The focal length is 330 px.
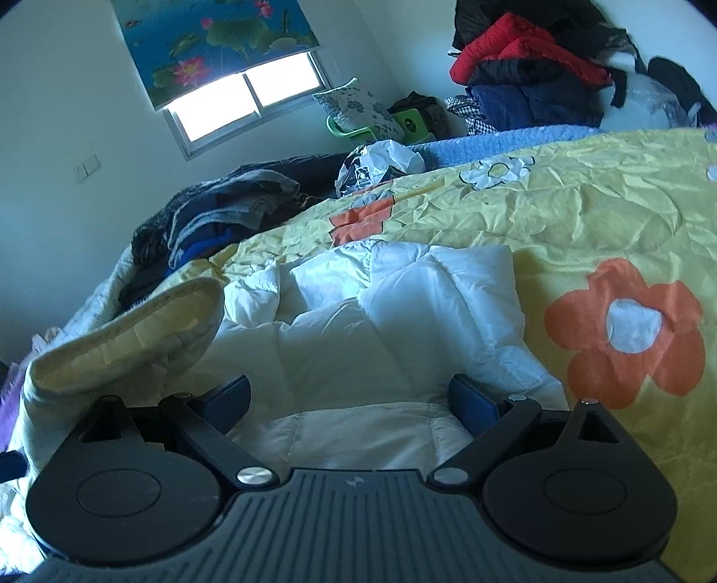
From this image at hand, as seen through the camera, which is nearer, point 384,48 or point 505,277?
point 505,277

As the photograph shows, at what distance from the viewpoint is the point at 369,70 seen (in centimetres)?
213.0

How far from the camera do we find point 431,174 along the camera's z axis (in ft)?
1.492

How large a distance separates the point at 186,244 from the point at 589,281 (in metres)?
0.638

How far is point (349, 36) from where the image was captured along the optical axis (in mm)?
1968

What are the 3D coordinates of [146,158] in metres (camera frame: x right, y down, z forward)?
(-1.216, -0.836, 1.548)

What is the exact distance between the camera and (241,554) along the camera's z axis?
36 mm

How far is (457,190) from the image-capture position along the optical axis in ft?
1.170

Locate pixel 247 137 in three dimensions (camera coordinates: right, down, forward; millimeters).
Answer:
(-667, -1023, 1831)

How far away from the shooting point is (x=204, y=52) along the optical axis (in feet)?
4.948

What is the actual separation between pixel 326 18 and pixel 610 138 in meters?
2.500

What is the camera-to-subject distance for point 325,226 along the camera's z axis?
44.6 cm

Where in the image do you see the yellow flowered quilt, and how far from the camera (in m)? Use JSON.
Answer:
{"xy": [605, 215], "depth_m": 0.199}

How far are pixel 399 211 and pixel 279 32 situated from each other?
89.01 inches

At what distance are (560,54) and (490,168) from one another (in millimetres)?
1043

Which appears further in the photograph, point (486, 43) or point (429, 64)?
point (429, 64)

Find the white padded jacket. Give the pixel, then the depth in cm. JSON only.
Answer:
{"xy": [381, 323], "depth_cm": 17.4}

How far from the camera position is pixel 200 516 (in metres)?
0.042

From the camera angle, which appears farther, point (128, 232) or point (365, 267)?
point (128, 232)
